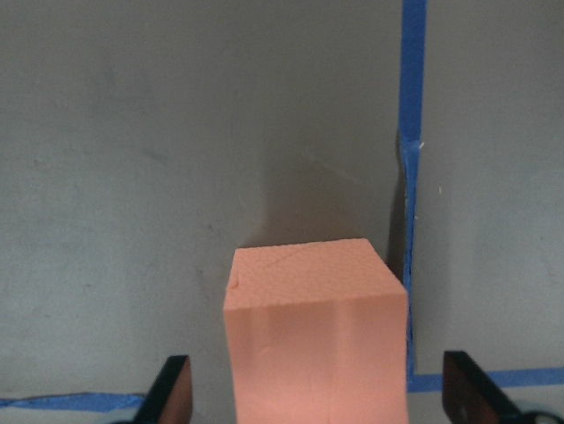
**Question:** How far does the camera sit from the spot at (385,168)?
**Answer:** 17.8 centimetres

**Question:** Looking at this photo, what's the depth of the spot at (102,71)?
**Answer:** 16.5 centimetres

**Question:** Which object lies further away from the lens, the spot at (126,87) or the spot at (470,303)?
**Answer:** the spot at (470,303)

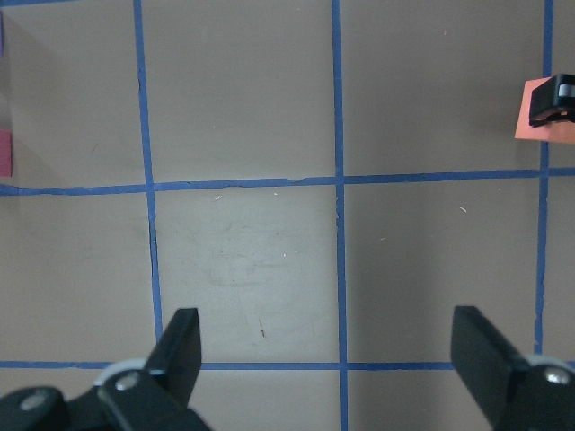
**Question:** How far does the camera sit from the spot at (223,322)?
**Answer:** 54.1 centimetres

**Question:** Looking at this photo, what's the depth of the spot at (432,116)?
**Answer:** 49.5 centimetres

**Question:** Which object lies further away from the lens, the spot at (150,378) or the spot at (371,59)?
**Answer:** the spot at (371,59)

